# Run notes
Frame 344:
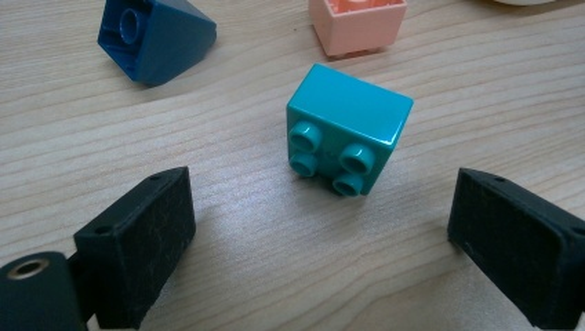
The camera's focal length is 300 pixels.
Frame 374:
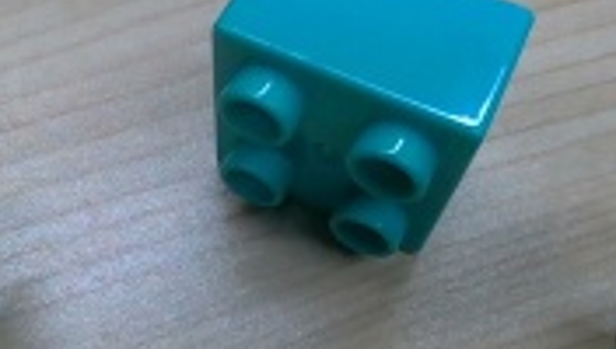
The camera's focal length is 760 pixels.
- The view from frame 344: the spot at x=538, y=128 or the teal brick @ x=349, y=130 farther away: spot at x=538, y=128
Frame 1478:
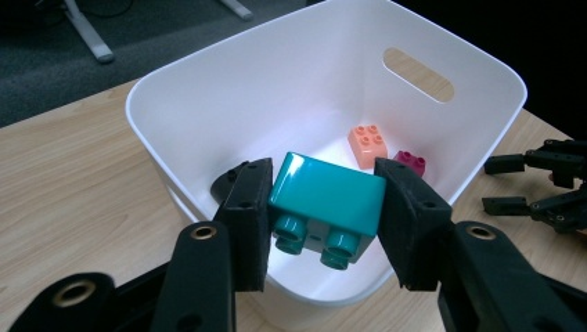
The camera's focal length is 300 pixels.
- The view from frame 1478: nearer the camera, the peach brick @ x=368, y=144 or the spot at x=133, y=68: peach brick @ x=368, y=144
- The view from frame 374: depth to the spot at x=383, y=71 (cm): 8.3
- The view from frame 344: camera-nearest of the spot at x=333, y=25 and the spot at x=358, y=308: spot at x=358, y=308
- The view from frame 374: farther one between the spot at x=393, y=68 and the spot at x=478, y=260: spot at x=478, y=260
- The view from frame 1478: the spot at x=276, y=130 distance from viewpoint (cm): 34.0
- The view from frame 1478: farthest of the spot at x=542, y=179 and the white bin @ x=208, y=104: spot at x=542, y=179
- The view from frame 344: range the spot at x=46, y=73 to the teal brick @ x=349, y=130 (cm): 14.0
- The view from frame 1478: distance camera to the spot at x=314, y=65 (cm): 31.6
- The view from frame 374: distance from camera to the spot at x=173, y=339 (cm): 9.9
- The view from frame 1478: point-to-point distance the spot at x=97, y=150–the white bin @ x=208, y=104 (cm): 16.8
